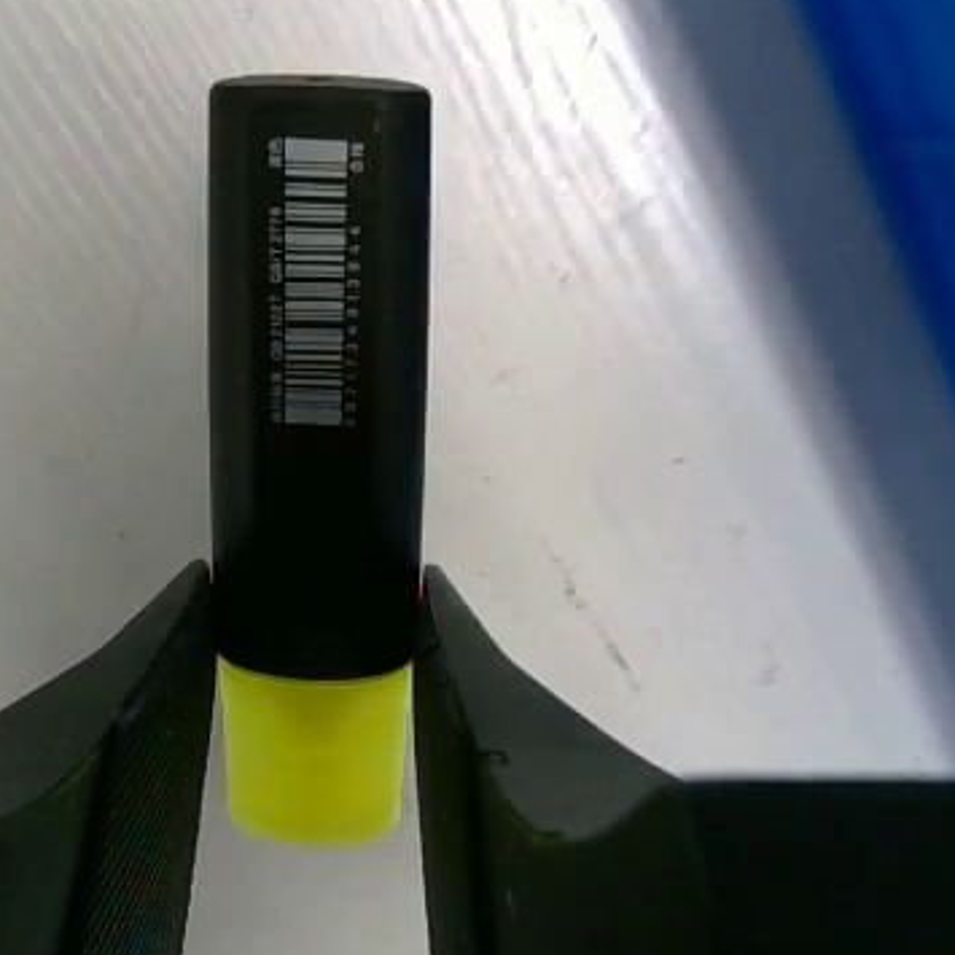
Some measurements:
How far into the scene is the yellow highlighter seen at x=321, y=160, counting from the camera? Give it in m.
0.114 m
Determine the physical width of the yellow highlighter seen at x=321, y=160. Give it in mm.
26 mm
